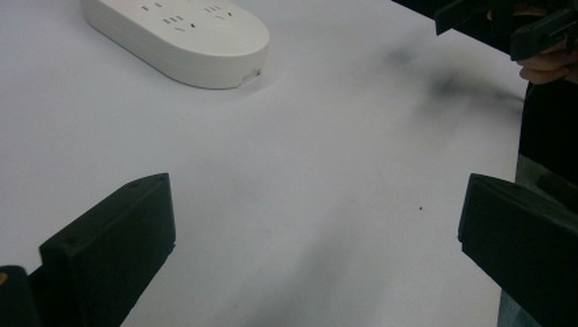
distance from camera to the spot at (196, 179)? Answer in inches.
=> 6.9
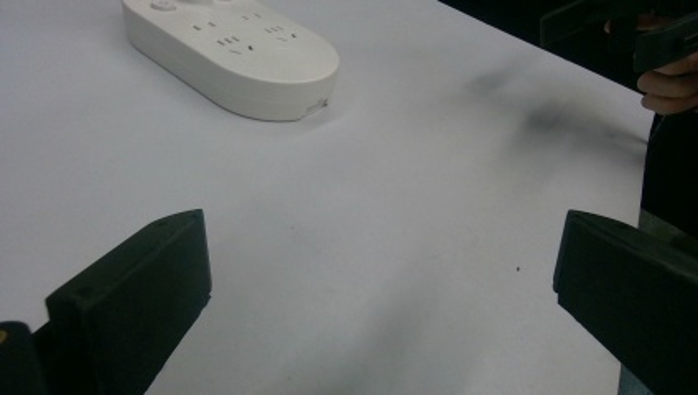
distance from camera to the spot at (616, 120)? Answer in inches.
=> 15.4
